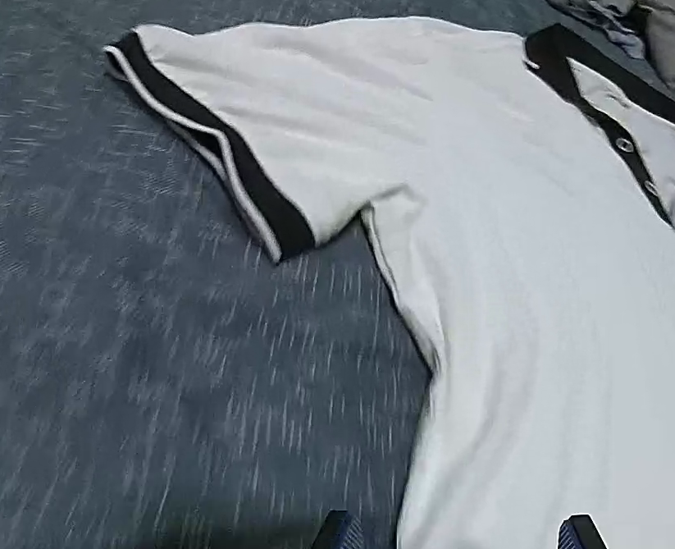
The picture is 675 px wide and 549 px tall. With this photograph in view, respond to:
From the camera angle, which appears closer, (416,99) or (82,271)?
(82,271)

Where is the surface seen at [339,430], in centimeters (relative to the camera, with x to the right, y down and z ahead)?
(0.0, 5.8, 18.3)

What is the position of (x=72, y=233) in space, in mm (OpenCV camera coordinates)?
(-108, -22, 187)

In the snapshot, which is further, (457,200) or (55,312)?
(457,200)

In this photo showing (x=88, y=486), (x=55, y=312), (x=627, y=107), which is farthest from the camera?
(x=627, y=107)

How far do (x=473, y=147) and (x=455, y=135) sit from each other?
1.2 cm

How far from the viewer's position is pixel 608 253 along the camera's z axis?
0.278 meters

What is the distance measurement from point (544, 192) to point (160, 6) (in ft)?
0.883

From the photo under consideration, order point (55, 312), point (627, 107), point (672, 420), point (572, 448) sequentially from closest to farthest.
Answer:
1. point (55, 312)
2. point (572, 448)
3. point (672, 420)
4. point (627, 107)

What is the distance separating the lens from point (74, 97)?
22.1cm

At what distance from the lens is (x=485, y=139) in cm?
28.7

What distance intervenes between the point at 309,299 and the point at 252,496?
81mm

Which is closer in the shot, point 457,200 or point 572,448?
point 572,448

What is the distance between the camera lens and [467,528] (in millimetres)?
168

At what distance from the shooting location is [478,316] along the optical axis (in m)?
0.219

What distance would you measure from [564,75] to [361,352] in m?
0.322

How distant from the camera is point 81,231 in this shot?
18.9 cm

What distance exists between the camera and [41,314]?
168 mm

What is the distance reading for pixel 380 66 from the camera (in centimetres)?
28.5

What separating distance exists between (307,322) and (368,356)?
0.028 meters

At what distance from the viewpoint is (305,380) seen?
190mm

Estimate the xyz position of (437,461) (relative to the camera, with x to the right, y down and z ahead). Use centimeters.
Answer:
(3.7, 7.1, 18.2)

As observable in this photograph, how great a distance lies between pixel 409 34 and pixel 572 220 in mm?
166
